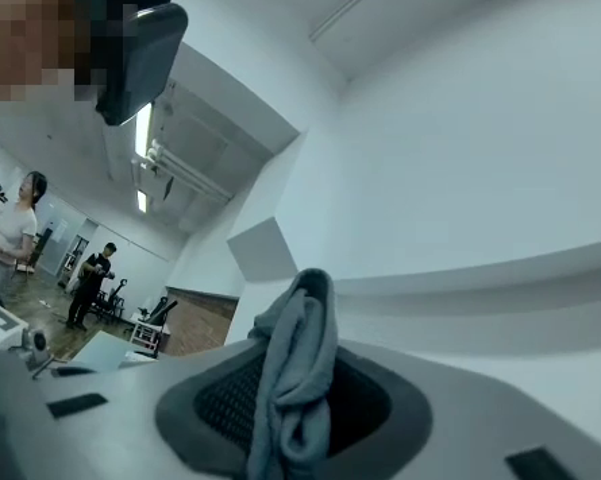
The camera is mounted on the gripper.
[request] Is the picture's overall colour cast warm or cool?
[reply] It has a cool, slightly blue-green cast.
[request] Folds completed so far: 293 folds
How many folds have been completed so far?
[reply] 293 folds have been completed so far.
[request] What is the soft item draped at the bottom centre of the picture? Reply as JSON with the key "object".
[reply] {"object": "grey-blue cloth"}
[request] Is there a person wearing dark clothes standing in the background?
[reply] Yes, a person in dark clothes is standing on the left side of the background.
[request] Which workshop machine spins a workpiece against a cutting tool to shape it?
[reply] A lathe
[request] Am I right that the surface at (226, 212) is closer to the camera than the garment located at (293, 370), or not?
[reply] no
